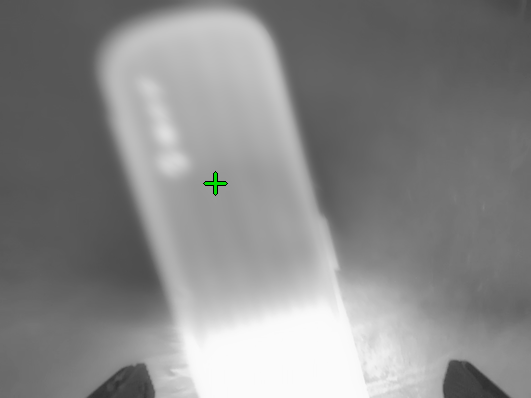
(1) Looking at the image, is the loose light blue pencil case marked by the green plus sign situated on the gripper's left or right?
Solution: Should be left.
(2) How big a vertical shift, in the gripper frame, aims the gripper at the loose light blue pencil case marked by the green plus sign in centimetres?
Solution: Target offset 2.5cm up.
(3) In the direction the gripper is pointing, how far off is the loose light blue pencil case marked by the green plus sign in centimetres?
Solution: 7.2cm from the fingertips.
